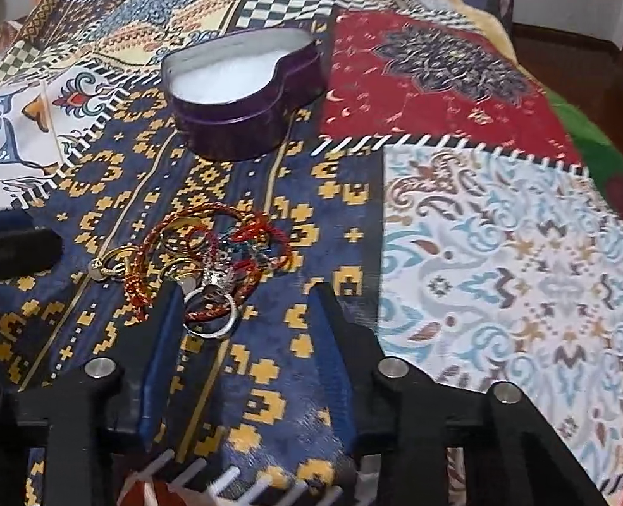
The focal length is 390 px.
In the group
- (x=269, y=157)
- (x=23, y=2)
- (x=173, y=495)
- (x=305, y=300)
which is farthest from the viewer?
(x=23, y=2)

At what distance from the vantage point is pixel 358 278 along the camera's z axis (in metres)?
0.144

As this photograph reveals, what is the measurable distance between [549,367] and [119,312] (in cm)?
16.2

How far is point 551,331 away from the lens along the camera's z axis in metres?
0.120

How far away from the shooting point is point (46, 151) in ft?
0.689

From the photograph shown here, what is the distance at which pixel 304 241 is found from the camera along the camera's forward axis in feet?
0.517

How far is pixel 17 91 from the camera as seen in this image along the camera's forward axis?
22.8 cm

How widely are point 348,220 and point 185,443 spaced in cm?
10.3

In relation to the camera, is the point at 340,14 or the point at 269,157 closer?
the point at 269,157

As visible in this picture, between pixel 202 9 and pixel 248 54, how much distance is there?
0.146 metres

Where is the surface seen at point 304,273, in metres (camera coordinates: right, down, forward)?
(-0.003, 0.008, 0.149)

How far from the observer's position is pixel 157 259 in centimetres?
15.9

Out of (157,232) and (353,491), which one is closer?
(353,491)

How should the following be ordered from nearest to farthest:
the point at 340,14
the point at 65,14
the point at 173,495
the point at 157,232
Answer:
1. the point at 173,495
2. the point at 157,232
3. the point at 340,14
4. the point at 65,14

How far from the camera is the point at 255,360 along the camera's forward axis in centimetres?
12.8

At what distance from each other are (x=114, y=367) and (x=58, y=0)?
2.154 feet

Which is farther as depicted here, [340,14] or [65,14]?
[65,14]

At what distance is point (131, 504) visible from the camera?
9.1 centimetres

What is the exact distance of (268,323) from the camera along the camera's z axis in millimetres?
137

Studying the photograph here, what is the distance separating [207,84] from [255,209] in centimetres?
9.1

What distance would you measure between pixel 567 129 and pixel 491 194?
0.108 meters

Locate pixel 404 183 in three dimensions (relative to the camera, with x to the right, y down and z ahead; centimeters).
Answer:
(4.1, -2.9, 16.4)

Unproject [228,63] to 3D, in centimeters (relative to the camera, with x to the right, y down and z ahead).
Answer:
(-4.9, -11.7, 21.7)
